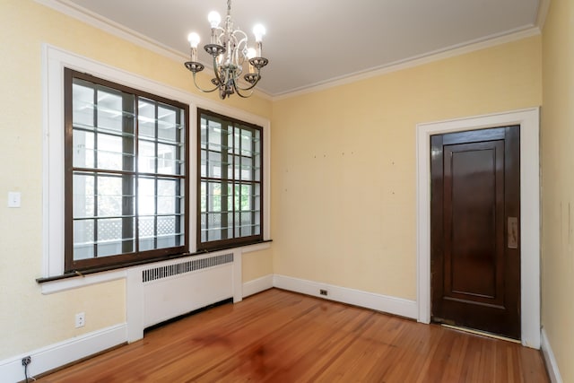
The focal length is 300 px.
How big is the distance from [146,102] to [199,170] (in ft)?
2.96

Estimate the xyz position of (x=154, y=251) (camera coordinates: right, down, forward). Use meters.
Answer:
(-1.37, 0.62, 3.08)

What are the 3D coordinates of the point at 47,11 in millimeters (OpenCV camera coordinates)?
(-1906, -1432, 2359)

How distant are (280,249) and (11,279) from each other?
304 centimetres

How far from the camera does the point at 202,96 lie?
3545 mm

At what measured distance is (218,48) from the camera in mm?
1753

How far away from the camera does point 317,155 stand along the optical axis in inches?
163

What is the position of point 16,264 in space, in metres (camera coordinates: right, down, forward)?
(-2.01, 0.54, 2.21)

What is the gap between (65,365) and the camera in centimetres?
240

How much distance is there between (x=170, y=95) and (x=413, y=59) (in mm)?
2723

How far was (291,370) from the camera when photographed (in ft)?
7.86

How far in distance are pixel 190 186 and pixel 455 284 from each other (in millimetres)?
3076

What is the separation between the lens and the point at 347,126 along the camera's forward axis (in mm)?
3859

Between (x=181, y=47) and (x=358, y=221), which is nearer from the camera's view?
(x=181, y=47)

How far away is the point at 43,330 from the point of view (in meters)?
2.32

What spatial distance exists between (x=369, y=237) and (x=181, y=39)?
3018 mm

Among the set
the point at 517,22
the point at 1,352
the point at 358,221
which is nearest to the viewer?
the point at 1,352

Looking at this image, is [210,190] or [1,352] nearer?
[1,352]

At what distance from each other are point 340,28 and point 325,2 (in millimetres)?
417

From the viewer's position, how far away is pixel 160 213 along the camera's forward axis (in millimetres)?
3164

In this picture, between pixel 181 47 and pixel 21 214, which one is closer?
pixel 21 214

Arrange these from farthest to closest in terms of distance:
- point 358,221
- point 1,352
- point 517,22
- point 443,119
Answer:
point 358,221 > point 443,119 > point 517,22 > point 1,352

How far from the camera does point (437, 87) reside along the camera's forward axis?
127 inches
